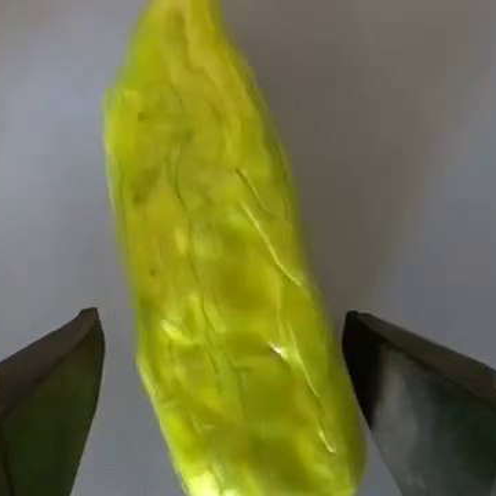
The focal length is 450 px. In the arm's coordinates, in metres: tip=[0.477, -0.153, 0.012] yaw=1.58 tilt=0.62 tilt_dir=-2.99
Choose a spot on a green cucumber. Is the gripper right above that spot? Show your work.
Green cucumber: pixel (217, 277)
Where the gripper would land: (226, 330)
Gap right in the picture ≈ -0.001 m
Gap up in the picture ≈ 0.009 m
Picture right, in the arm's axes = (cos(yaw), sin(yaw)) = (cos(1.58), sin(1.58)) = (-0.009, 1.000)
Picture up, in the arm's axes = (-sin(yaw), cos(yaw)) = (-1.000, -0.009)
Move = gap right × picture right + gap up × picture up = -0.001 × (-0.009, 1.000) + 0.009 × (-1.000, -0.009) = (-0.009, -0.001) m
Goal = tip + move = (0.477, -0.153) + (-0.009, -0.001) = (0.468, -0.154) m
Distance to move = √((-0.009)² + (-0.001)²) = 0.009 m
Lined up (within 0.02 m)? 0.009 < 0.02, so yes
